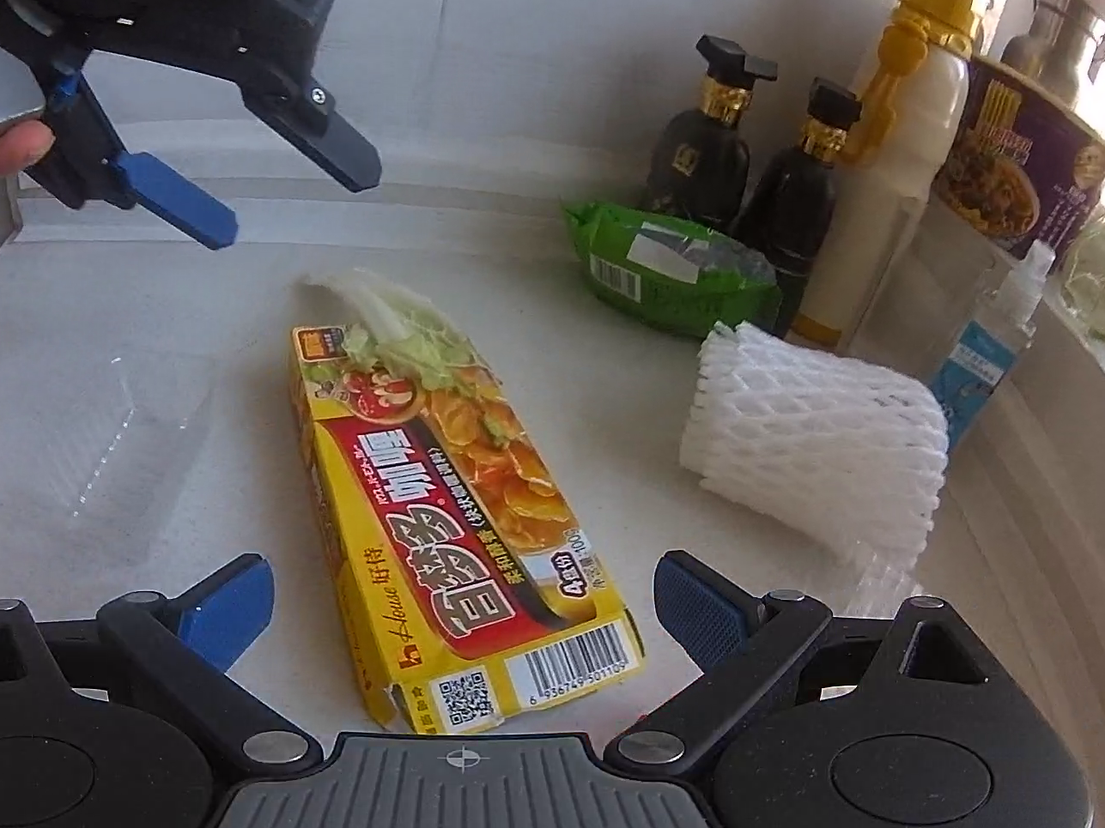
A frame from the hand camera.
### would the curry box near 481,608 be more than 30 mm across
Yes.

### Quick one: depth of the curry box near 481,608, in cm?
17.4 cm.

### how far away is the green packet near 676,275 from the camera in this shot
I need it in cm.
28.4 cm.

